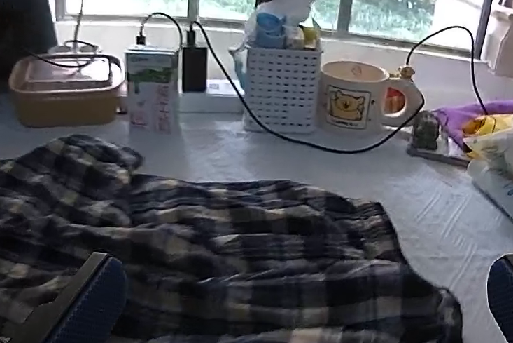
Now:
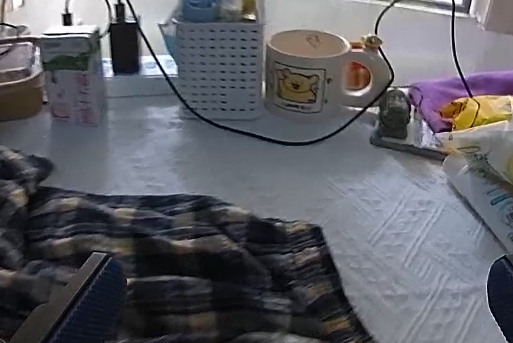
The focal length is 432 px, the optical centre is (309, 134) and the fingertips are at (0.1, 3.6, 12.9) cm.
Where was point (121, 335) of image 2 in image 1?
[230, 273]
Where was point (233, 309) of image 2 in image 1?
[319, 257]
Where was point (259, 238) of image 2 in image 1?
[335, 208]
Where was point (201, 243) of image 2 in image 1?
[289, 211]
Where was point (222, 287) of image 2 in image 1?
[311, 240]
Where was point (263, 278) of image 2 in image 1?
[341, 236]
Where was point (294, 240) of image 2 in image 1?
[361, 210]
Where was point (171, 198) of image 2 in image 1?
[254, 183]
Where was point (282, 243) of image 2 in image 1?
[352, 213]
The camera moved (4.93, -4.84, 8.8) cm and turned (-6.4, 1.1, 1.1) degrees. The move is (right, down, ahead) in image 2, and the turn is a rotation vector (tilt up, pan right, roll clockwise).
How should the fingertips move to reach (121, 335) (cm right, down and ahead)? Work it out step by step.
In image 1: (230, 273)
Lens distortion: too large to triangulate
Depth by eye: about 21.1 cm
Right of the camera: about -10.8 cm
Down from the camera: about 11.5 cm
From the fingertips = (right, down, depth) - fingertips = (-10.8, 11.5, 21.1) - (0.1, 3.6, 12.9) = (-10.9, 7.9, 8.2) cm
If I closed now, would that point be between the fingertips? no
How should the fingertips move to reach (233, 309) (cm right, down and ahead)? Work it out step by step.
In image 1: (319, 257)
Lens distortion: too large to triangulate
Depth by eye: about 23.7 cm
Right of the camera: about -4.5 cm
Down from the camera: about 10.3 cm
From the fingertips = (right, down, depth) - fingertips = (-4.5, 10.3, 23.7) - (0.1, 3.6, 12.9) = (-4.6, 6.7, 10.8) cm
If I closed now, would that point be between the fingertips? no
